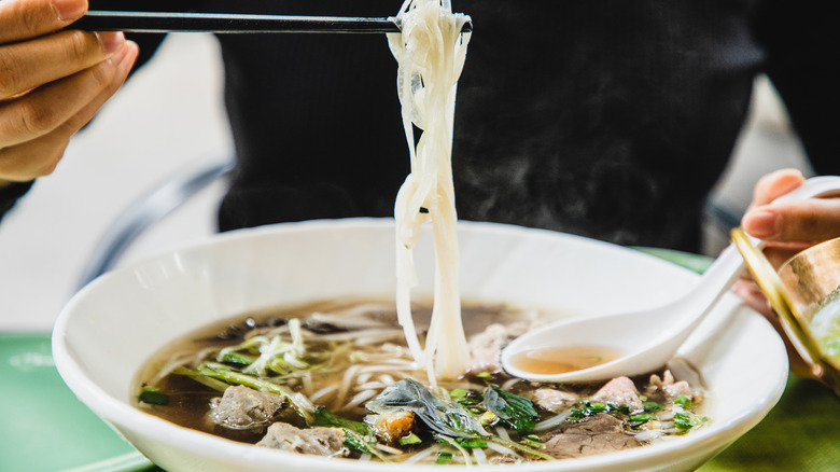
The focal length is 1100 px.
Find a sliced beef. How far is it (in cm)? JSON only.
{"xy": [589, 438], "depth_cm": 35.2}
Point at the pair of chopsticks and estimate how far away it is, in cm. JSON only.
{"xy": [231, 24], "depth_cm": 35.0}
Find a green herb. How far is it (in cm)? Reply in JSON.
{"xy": [428, 408], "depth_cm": 36.3}
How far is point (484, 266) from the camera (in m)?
0.486
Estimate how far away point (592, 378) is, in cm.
40.3
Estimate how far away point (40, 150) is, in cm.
41.5
